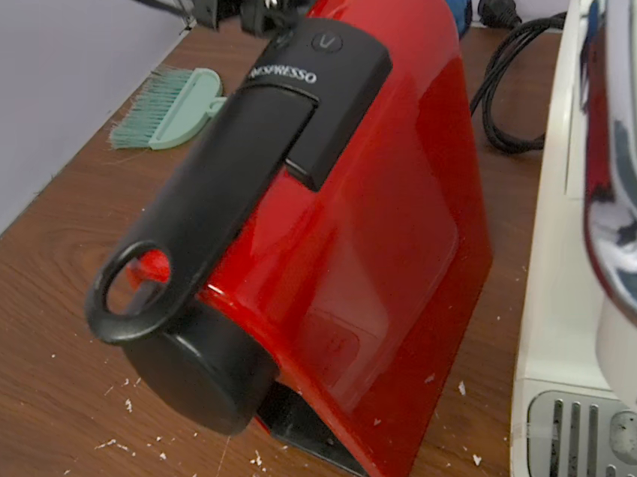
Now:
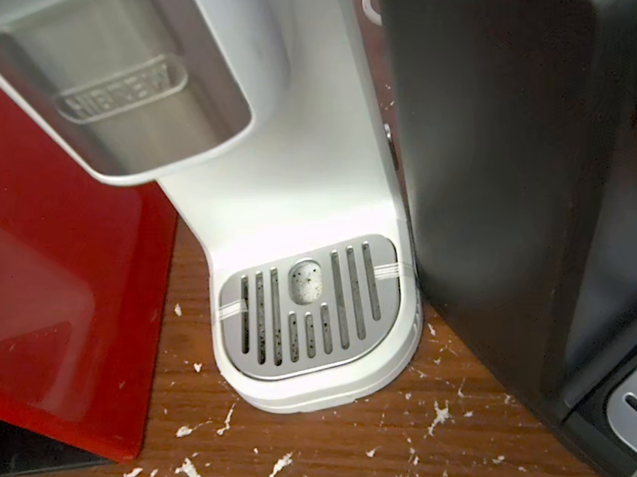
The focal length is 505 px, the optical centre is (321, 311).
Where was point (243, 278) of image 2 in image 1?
[558, 401]
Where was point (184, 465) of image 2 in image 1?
out of view
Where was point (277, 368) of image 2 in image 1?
out of view
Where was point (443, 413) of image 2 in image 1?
out of view
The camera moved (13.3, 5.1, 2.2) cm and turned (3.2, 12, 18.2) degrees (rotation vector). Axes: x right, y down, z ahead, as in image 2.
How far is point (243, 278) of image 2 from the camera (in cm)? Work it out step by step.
In image 1: (558, 401)
Lens distortion: small, but non-square pixels can throw off triangulation
Estimated depth ≈ 29.8 cm
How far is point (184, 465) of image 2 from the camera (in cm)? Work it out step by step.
In image 1: out of view, so can't triangulate
Estimated depth ≈ 28.2 cm
